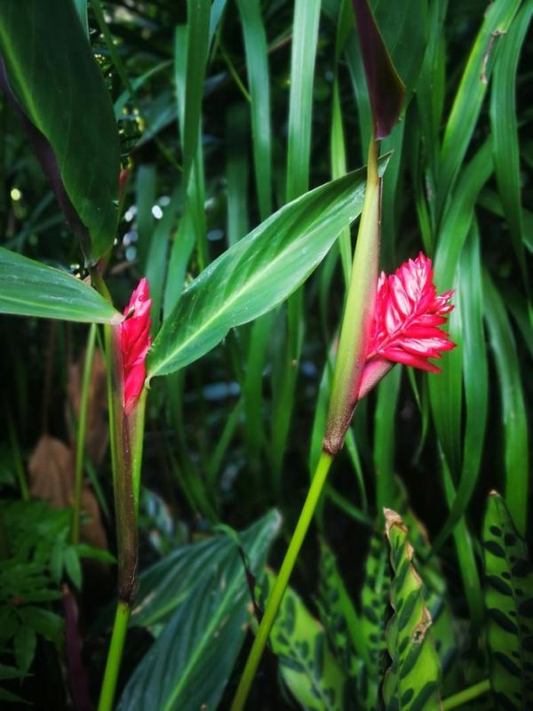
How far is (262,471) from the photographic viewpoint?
1.04 meters

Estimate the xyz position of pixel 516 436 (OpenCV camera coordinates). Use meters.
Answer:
(0.23, 0.07, 0.57)

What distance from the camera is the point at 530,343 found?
24.1 inches

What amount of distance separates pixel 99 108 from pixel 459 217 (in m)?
0.36

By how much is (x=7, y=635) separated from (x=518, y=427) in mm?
480

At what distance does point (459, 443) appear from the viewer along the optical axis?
566 mm

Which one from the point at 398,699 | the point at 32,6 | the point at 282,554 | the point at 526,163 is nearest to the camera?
the point at 32,6

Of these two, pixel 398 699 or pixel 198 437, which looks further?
pixel 198 437

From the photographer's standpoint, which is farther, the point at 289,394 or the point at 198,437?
the point at 198,437

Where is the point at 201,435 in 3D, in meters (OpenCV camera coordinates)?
(-0.11, 0.14, 1.05)

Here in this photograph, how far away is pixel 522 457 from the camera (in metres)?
0.57

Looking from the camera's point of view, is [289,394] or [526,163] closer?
[289,394]

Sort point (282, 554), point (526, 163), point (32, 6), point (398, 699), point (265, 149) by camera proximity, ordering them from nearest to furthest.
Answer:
point (32, 6) → point (398, 699) → point (265, 149) → point (526, 163) → point (282, 554)

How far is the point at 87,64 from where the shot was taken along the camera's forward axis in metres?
0.32

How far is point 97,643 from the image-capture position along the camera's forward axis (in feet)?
2.09

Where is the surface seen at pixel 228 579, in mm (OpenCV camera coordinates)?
(-39, 229, 636)

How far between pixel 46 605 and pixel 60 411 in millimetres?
423

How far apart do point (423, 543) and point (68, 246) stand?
57cm

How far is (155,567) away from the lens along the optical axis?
69 centimetres

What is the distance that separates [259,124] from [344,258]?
0.15 metres

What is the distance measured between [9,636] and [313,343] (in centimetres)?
79

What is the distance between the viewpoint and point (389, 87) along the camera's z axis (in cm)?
32

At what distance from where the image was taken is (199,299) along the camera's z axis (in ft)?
1.24
